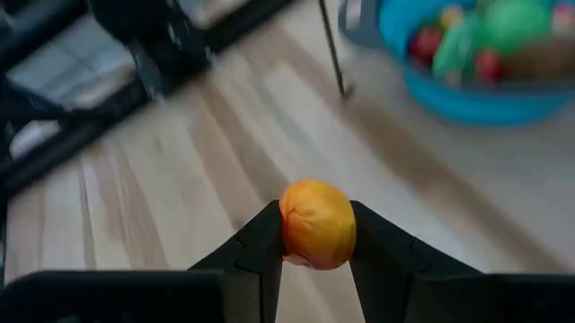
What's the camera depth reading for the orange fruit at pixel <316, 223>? Looks like 3.4 in.
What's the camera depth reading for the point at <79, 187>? Looks like 17.5 in.
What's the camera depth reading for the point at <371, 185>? Looks like 11.9 in.
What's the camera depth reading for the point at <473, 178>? Looks like 9.0 in.
